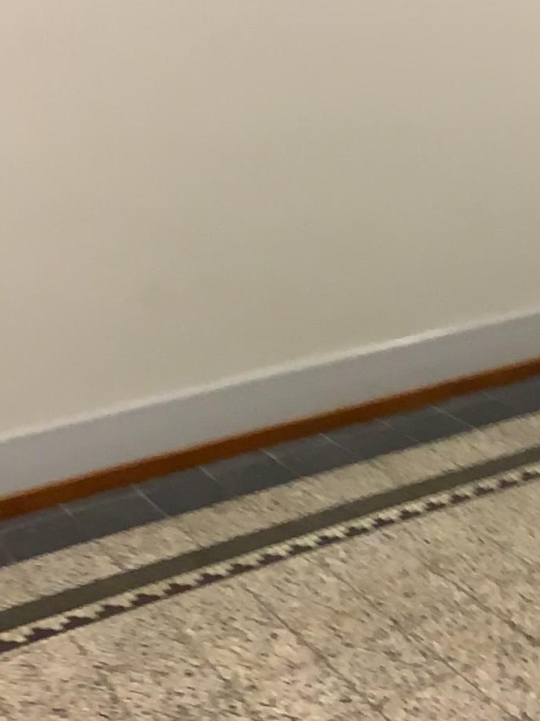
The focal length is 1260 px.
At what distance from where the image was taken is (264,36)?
11.4 feet

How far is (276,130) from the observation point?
11.8 feet

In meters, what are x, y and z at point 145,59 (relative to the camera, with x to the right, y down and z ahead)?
(-0.33, -0.80, 3.34)

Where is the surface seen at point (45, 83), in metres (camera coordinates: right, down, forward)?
(-0.57, -0.70, 3.23)

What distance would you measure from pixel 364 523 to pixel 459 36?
155 centimetres

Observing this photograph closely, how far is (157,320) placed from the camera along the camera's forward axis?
356 cm

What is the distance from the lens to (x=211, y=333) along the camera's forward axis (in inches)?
144

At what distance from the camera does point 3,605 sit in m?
2.95

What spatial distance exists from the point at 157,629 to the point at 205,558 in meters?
0.33

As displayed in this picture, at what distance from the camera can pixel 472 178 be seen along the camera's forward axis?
3951mm

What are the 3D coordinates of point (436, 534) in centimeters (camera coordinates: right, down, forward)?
(41, 43, 314)

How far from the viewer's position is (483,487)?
11.1 ft

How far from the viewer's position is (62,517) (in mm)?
3375

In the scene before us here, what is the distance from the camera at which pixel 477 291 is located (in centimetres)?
408
